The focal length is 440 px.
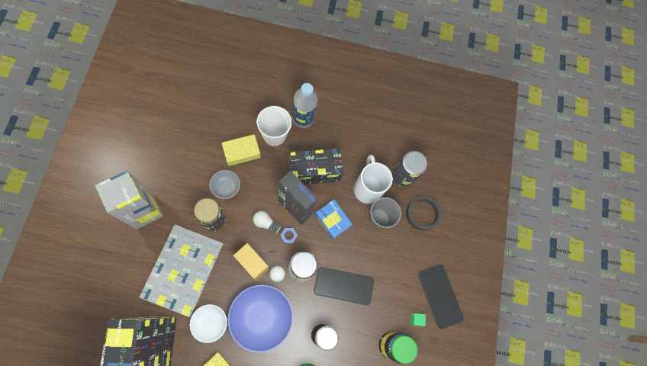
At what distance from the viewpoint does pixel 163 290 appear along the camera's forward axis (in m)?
1.086

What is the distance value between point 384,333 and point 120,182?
72.7 centimetres

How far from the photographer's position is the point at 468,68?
220.6cm

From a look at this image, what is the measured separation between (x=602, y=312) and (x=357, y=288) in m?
1.416

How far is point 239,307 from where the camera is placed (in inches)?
42.83

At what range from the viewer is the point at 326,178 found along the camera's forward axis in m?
1.170

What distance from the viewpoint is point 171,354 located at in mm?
1050

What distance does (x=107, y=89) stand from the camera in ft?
4.025

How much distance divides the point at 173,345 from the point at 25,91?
4.979 ft

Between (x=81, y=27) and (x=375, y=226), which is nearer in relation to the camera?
(x=375, y=226)

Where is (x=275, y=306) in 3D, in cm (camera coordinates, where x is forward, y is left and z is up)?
(110.9, 12.2, -31.0)

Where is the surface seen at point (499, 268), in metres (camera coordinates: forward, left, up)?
(1.200, -0.479, -0.234)

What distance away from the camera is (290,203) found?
1.077 m

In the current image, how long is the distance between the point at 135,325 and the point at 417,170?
726 millimetres

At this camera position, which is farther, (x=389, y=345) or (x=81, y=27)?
(x=81, y=27)

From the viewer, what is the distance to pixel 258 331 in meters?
1.090

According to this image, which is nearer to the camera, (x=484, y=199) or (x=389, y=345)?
(x=389, y=345)

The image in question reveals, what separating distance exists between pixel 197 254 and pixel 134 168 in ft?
0.958

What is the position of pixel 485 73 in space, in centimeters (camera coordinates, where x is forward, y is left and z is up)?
(220.8, -81.2, 54.9)

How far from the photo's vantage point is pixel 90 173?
3.801 feet

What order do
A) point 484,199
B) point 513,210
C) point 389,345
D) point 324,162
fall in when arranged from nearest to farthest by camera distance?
1. point 389,345
2. point 324,162
3. point 484,199
4. point 513,210

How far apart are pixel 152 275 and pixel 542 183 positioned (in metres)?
1.768

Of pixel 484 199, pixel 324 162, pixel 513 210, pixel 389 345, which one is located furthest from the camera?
pixel 513 210
